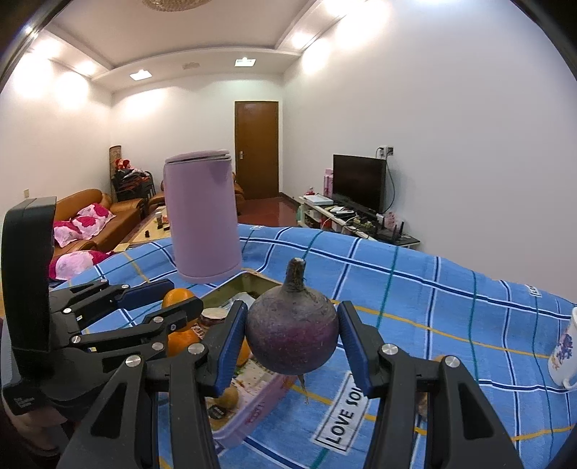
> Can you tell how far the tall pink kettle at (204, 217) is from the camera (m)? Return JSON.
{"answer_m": 0.34}
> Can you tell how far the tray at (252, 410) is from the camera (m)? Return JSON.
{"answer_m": 0.14}
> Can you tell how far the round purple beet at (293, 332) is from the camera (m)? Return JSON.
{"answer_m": 0.09}
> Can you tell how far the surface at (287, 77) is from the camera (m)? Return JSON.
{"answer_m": 3.28}
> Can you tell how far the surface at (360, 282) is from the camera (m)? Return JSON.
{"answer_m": 0.34}
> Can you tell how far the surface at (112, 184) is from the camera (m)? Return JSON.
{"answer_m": 2.91}
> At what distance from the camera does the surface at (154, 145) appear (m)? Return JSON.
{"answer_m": 3.27}
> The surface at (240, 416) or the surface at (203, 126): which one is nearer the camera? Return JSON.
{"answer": "surface at (240, 416)"}
